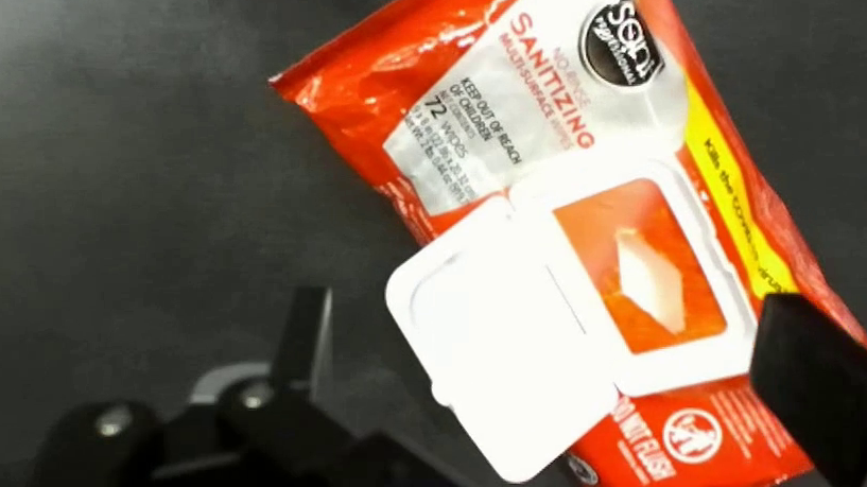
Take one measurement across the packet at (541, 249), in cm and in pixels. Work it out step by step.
Real size ≈ 15.7 cm
Endpoints: (399, 324), (743, 145)
Size in the image = √((743 - 399)² + (324 - 145)²) = 388 px
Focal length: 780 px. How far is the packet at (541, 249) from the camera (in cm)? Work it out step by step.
Depth = focal length · real size / size in the image = 780 · 15.7 / 388 = 31.6 cm
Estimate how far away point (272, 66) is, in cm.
32.0
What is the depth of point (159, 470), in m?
0.10
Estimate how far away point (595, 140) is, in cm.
29.2
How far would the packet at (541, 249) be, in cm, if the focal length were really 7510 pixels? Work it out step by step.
Depth = focal length · real size / size in the image = 7510 · 15.7 / 388 = 303.9 cm
